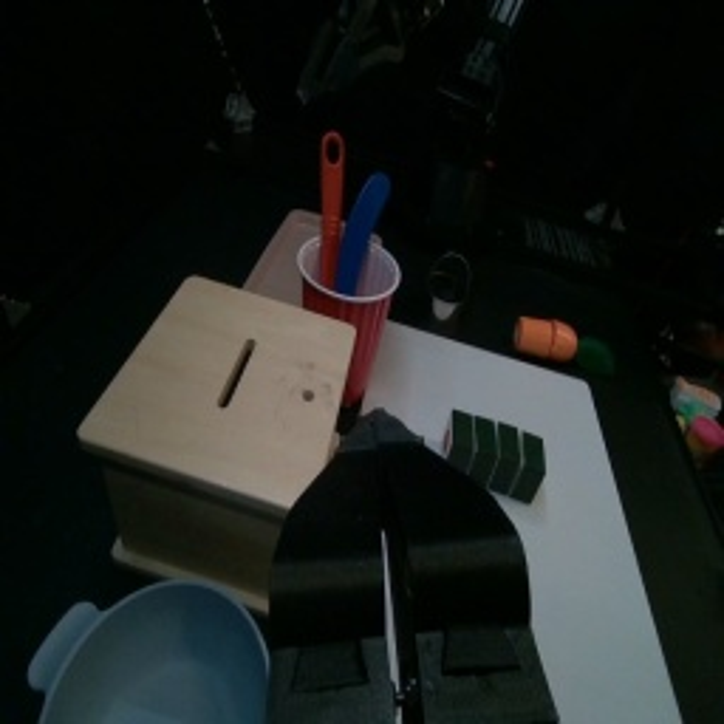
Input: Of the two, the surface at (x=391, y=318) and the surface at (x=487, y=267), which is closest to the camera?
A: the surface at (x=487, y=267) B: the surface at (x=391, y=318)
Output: B
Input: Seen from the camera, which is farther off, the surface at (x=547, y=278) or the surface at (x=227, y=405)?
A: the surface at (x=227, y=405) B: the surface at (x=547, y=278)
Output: B
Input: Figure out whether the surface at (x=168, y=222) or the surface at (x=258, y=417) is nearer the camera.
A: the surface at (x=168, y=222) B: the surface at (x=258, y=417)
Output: B
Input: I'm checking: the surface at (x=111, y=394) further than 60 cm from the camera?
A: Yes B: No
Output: B
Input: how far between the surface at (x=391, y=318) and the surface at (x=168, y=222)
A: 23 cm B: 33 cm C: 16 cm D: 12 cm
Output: B
